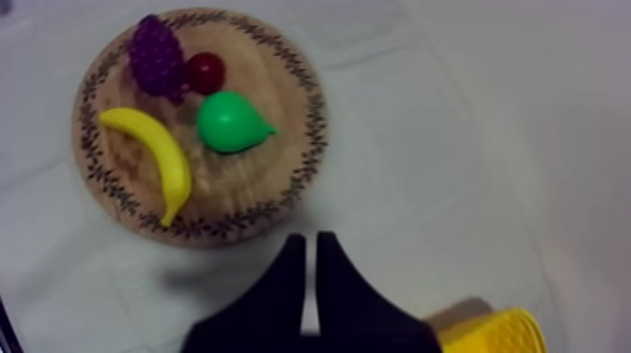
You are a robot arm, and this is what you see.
If I tell you to grab whichever is farther right in the image, which do you take, the banana or the green fruit seen at [233, 127]?
=> The green fruit.
With a gradient filter shading the lower part of the frame, which of the banana or the small red fruit seen at [205, 65] receives heavier shading?
=> The banana.
Which direction should the green fruit seen at [233, 127] be nudged, right or left, to bring it sideways toward the banana in the picture?
=> Left.
